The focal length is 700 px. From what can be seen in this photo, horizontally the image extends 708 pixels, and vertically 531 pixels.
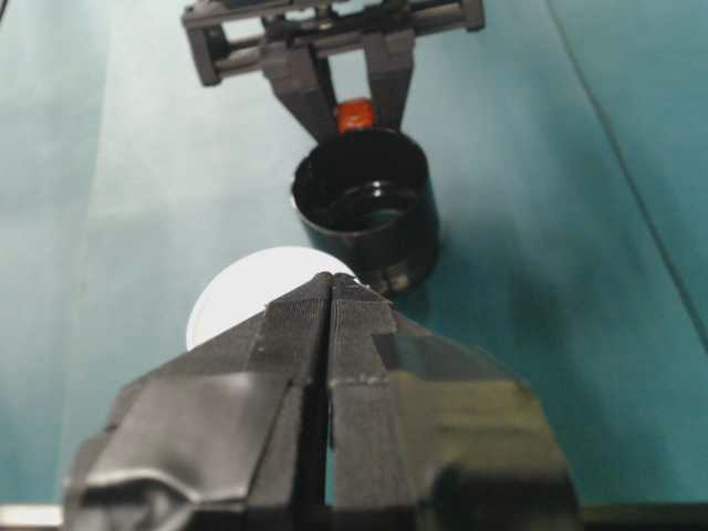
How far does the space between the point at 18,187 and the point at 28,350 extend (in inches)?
5.79

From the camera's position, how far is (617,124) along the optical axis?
1.398 feet

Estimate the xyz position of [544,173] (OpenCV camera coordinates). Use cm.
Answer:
(10.6, -7.5, 41.4)

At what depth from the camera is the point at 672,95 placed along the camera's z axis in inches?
16.98

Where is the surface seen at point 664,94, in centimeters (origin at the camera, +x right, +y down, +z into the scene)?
(18.7, -12.9, 43.3)

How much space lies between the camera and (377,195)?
1.276 ft

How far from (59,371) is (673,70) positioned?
42.4 centimetres

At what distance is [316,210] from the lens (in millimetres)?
372

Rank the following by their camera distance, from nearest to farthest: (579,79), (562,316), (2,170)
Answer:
(562,316) < (579,79) < (2,170)

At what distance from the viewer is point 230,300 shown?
0.329 m

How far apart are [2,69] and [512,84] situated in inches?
16.84

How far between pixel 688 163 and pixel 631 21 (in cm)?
13.4

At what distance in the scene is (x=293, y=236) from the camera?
0.421 meters

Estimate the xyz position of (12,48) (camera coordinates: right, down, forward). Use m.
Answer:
(-0.310, -0.218, 0.597)

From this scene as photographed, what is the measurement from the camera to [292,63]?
0.323 m

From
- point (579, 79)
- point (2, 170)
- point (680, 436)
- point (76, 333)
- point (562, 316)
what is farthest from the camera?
point (2, 170)

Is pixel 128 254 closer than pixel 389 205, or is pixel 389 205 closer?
pixel 389 205

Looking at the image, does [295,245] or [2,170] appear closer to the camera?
[295,245]

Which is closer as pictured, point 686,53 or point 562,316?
point 562,316

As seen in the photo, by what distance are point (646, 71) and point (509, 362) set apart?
23.2cm

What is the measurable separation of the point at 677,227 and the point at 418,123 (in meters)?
0.175

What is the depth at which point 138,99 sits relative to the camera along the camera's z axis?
523 millimetres

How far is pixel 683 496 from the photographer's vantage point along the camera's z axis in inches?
11.96
